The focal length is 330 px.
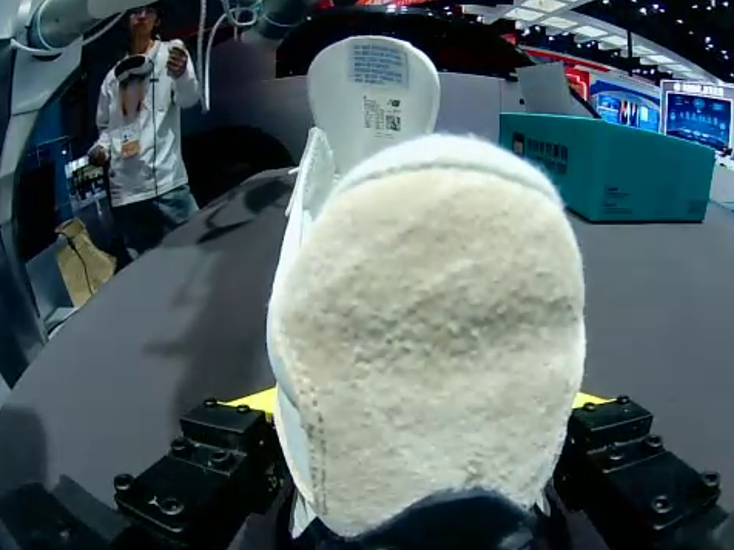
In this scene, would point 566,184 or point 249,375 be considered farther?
point 566,184

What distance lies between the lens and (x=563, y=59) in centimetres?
431.1

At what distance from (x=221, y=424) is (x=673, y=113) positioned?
7.488 m

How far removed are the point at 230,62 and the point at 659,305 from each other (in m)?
2.965

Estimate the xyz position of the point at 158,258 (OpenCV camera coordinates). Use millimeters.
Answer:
(-275, -20, 364)

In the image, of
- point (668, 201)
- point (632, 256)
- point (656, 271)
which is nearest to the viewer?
point (656, 271)

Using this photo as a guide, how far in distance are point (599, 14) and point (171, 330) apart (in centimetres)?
701.3

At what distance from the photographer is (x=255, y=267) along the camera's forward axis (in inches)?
12.20

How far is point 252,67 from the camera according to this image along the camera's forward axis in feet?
7.039

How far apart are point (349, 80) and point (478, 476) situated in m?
0.168

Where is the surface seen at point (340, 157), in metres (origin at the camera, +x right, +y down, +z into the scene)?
(-0.016, -0.063, 0.169)

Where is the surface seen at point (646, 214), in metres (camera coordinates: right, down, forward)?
(0.402, -0.088, 0.341)

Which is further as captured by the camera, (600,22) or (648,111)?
(648,111)

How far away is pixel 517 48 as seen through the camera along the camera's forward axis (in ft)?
6.716

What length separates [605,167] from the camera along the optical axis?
31.8 centimetres

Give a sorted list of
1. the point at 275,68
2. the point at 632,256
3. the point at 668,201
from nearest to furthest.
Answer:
the point at 632,256 → the point at 668,201 → the point at 275,68

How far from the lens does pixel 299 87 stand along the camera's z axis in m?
2.234

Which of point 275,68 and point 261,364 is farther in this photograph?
point 275,68

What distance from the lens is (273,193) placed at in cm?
60.8

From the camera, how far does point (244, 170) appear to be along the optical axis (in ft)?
8.128

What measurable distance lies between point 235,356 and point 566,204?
18.14 inches

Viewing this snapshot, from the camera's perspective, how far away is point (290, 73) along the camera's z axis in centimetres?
225.1

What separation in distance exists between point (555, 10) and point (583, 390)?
6.875 m
